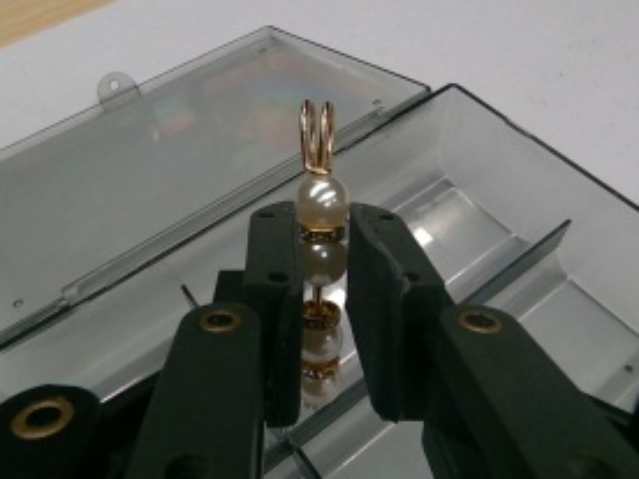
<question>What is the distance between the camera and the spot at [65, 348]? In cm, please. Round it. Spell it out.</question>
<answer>fifteen centimetres</answer>
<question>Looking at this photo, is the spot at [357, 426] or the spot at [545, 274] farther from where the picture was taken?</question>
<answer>the spot at [545, 274]</answer>
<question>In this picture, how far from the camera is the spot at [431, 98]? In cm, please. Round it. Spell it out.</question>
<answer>eighteen centimetres</answer>
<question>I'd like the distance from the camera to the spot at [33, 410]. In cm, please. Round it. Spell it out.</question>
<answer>six centimetres</answer>
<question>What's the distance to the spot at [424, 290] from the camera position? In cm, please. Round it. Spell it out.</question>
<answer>eight centimetres</answer>
